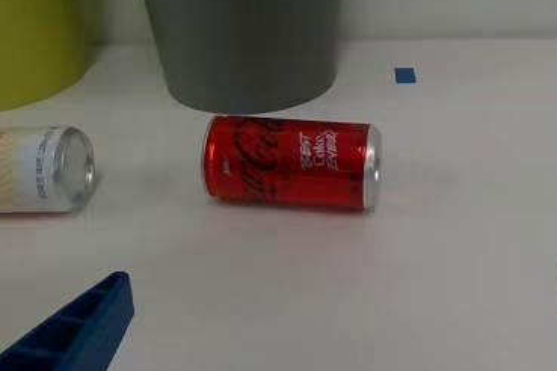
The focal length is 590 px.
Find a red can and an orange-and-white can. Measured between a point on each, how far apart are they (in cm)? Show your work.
Red can: pixel (292, 163), depth ≈ 35.1 cm
Orange-and-white can: pixel (38, 169), depth ≈ 34.4 cm
Offset in the image plane ≈ 14.8 cm
Depth offset = 35.1 - 34.4 = 0.7 cm
Distance = sqrt(offset in the image plane^2 + depth offset^2) = sqrt(14.8^2 + 0.7^2) = 14.8 cm
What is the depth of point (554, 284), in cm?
31.4
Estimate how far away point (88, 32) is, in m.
0.653
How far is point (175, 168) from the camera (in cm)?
42.2
